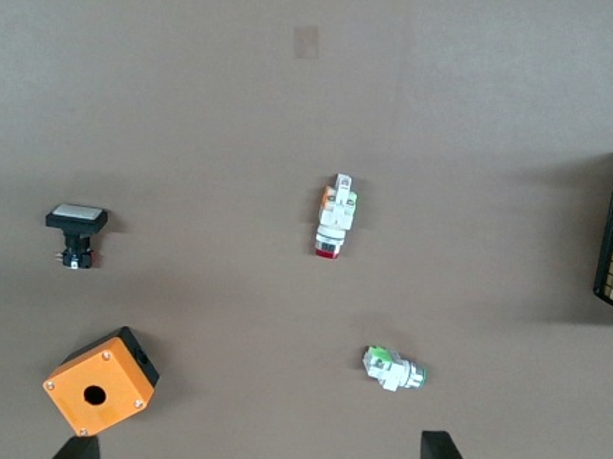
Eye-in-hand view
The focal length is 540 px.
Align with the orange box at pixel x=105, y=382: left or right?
left
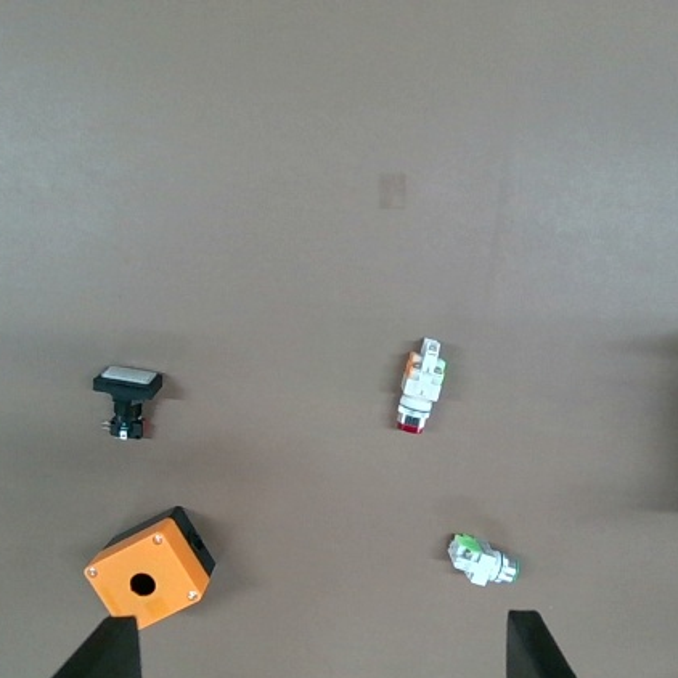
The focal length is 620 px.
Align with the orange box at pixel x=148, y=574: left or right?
left
